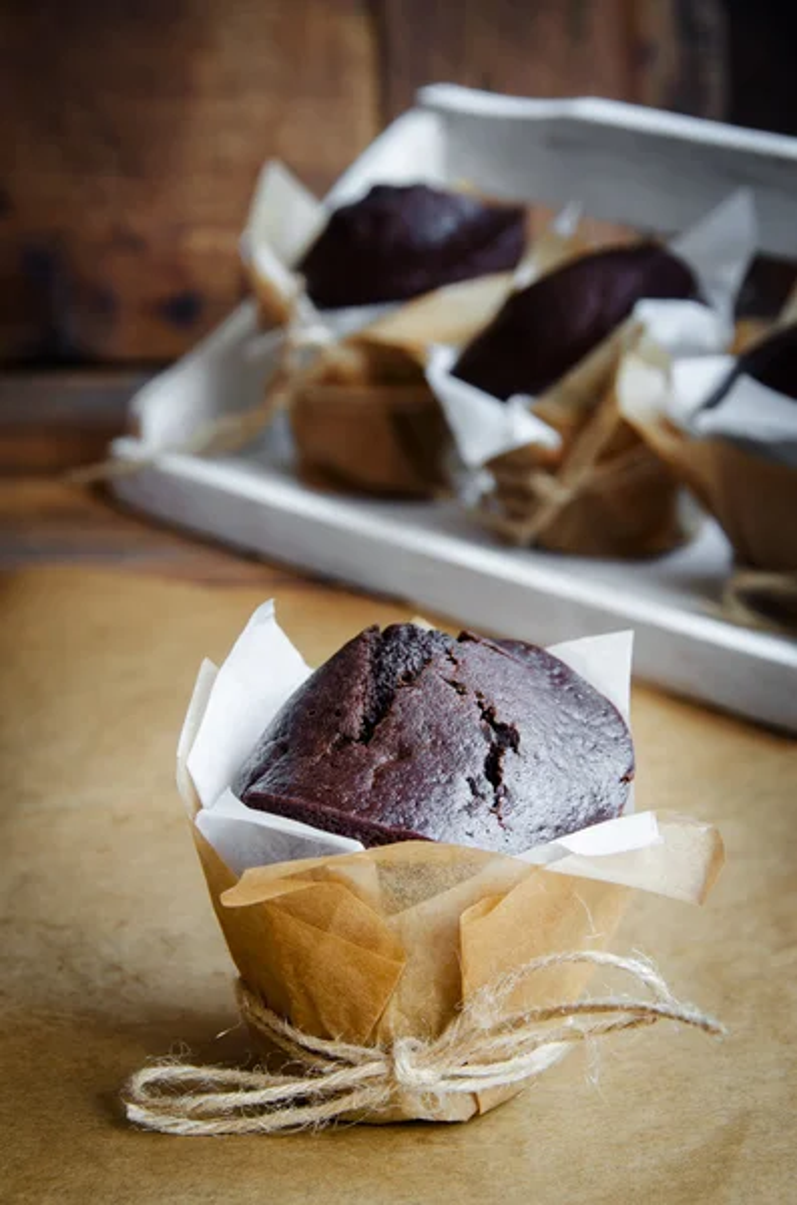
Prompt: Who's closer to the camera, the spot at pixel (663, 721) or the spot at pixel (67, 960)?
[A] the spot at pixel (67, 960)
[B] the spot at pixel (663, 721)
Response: [A]

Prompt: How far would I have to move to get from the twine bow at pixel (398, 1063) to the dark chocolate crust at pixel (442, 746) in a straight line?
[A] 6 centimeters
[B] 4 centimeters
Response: [A]

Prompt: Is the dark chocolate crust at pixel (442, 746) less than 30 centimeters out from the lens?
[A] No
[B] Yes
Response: [A]

